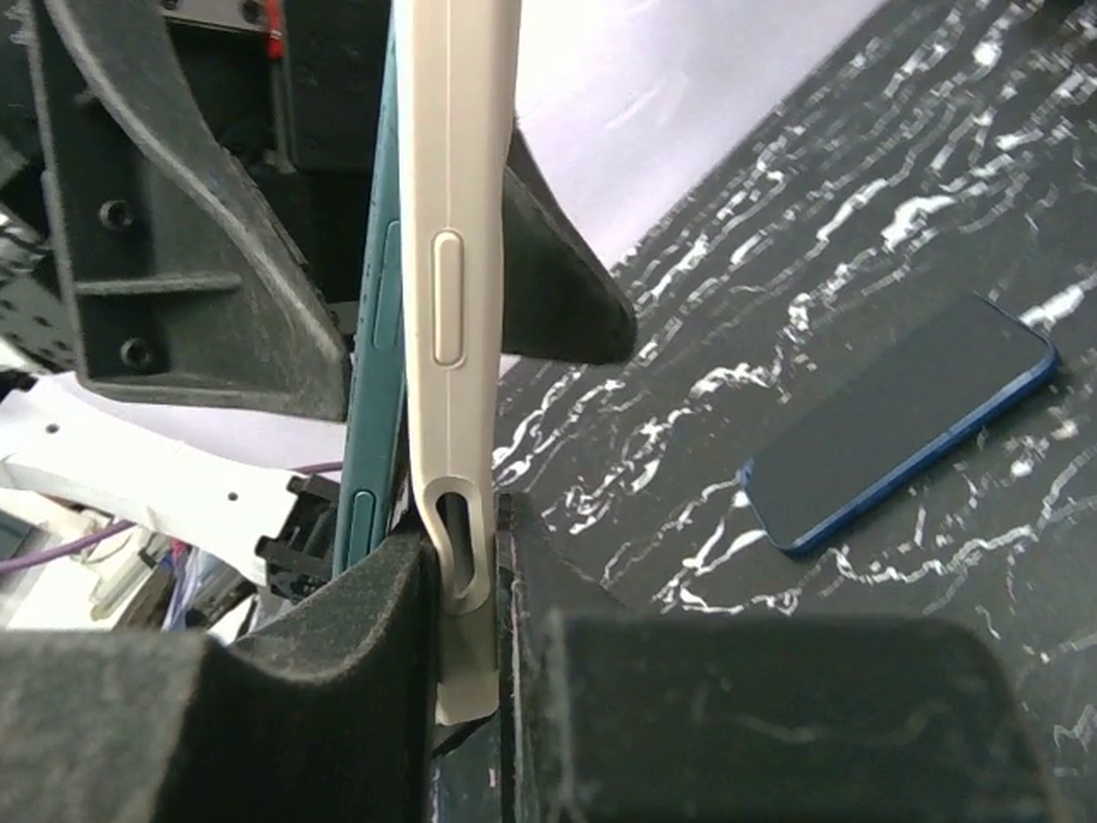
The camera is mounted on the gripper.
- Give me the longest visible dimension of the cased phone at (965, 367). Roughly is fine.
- 147 mm.
